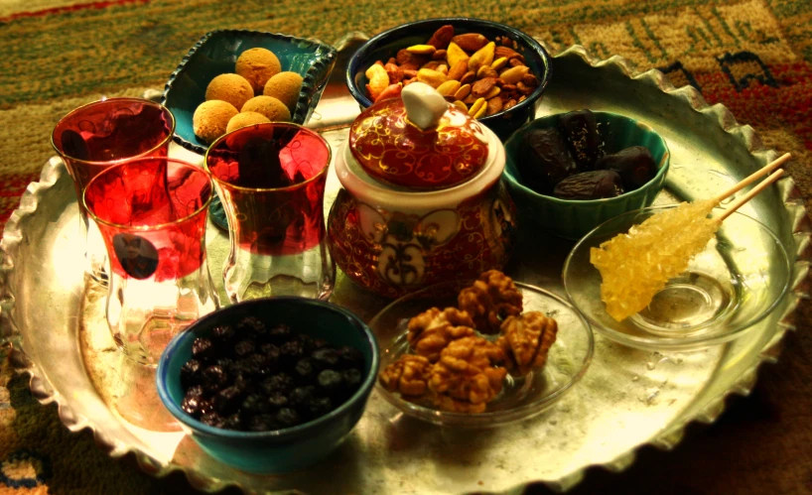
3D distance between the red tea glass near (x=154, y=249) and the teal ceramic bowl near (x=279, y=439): 0.118m
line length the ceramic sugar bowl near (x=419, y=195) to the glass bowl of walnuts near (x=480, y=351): 0.081m
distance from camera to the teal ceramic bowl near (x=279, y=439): 0.570m
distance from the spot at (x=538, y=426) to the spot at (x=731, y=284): 0.138m
